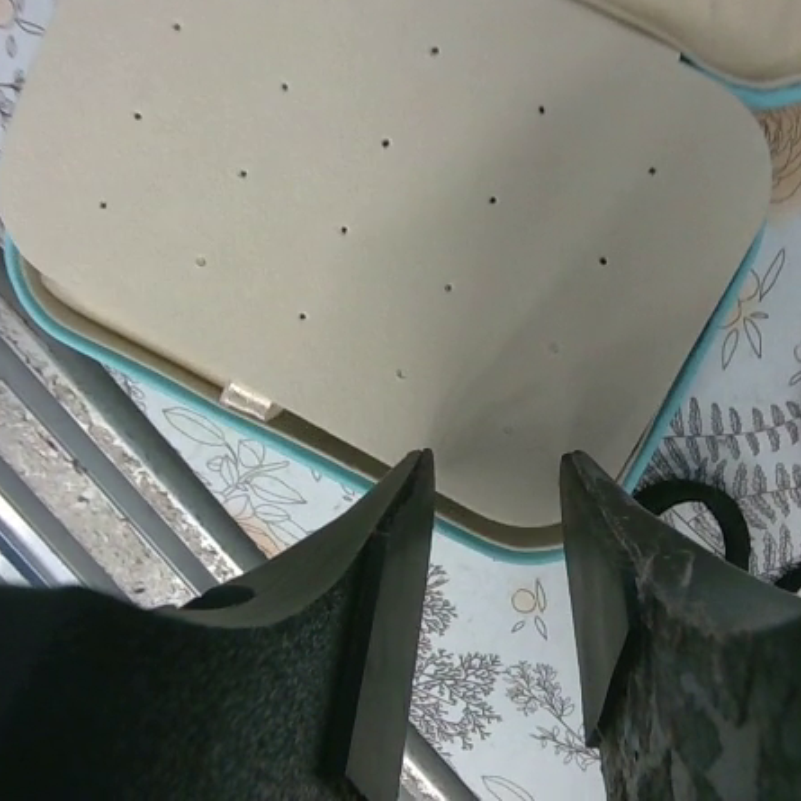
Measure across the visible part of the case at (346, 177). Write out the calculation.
Real size ≈ 15.4 cm
Edge pixels: (49, 27), (691, 353)
Size in pixels = √((691 − 49)² + (353 − 27)²) = 720 px
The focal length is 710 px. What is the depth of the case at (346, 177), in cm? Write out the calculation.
Distance = focal length × real size / size in pixels = 710 × 15.4 / 720 = 15.2 cm
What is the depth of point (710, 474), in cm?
18.9
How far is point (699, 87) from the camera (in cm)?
13.8
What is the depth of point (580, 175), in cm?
14.3
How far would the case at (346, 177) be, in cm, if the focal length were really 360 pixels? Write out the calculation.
Distance = focal length × real size / size in pixels = 360 × 15.4 / 720 = 7.7 cm
